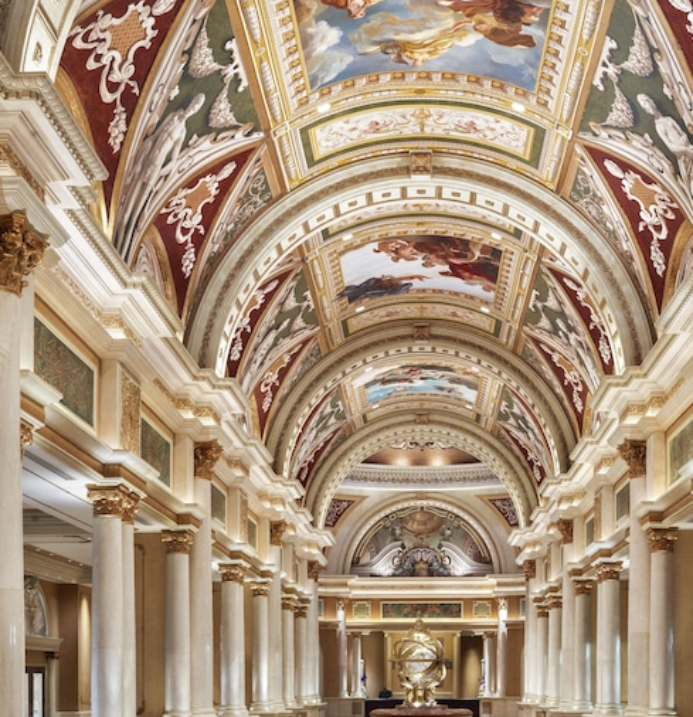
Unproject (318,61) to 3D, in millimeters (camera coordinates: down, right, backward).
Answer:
(-3841, -357, -15950)

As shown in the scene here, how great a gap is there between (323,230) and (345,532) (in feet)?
95.9

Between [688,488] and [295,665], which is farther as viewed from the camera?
[295,665]

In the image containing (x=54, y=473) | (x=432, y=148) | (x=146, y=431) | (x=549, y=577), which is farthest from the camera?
(x=549, y=577)

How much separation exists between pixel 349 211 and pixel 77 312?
29.2 feet

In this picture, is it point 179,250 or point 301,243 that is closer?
point 179,250

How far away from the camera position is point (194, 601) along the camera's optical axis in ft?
56.4

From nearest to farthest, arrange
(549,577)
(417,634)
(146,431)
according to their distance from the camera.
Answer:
(146,431) → (549,577) → (417,634)

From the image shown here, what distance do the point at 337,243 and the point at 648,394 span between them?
24.2ft

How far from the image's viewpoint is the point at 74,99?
1199 centimetres

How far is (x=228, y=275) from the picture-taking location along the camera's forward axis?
1849 centimetres

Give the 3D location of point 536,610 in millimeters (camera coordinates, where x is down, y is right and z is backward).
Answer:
(7131, 5379, -33717)

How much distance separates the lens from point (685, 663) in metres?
16.2

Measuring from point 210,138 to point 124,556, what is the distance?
537 centimetres

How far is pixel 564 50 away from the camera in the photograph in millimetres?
14977

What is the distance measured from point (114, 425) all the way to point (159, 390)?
9.08 ft

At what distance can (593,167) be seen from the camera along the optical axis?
17.1 m

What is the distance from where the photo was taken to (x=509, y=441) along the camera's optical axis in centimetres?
3590

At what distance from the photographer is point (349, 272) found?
956 inches

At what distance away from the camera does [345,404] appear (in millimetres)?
33872

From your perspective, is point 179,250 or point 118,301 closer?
point 118,301

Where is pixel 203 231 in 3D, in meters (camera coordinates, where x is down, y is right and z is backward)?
(-1.79, -2.02, -17.44)

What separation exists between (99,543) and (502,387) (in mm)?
19377
